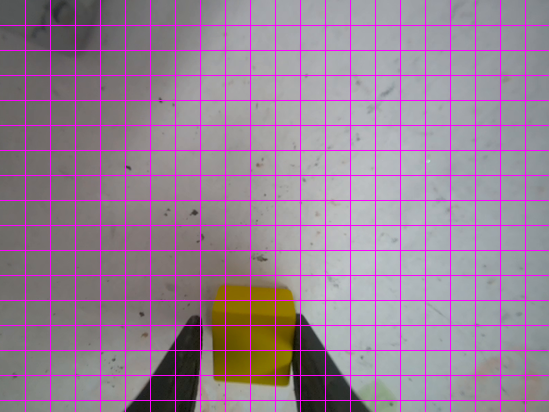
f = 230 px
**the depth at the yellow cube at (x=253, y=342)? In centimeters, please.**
8.4

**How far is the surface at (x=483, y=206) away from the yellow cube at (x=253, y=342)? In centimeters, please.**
9.4

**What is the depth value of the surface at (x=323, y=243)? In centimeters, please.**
9.3

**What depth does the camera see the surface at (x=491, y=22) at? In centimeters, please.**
7.6

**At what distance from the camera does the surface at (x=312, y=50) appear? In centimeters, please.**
7.5

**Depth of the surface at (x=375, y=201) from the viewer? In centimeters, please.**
9.0

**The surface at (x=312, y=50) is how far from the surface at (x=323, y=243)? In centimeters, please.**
6.3

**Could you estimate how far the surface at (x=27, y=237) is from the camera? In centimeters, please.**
8.5

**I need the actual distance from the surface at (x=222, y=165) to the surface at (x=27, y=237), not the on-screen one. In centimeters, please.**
8.7

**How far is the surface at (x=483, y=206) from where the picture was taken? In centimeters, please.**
9.3

